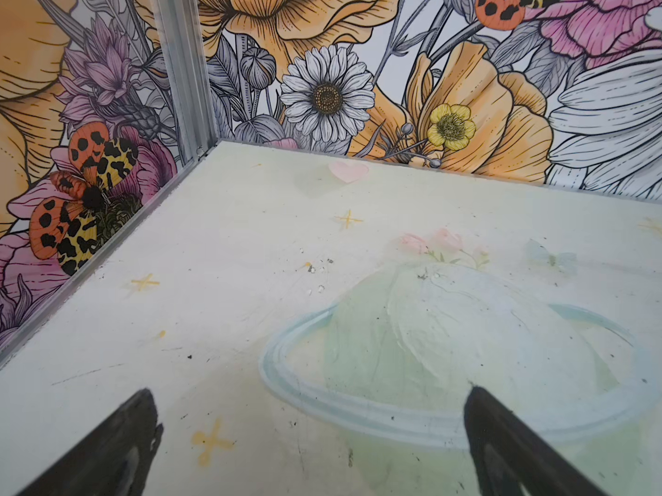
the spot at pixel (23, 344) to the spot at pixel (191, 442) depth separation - 2.9 cm.
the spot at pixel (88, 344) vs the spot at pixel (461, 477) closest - The spot at pixel (461, 477).
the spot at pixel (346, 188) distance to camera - 37.6 cm.
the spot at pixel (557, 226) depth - 35.1 cm.
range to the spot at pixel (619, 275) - 30.6 cm.
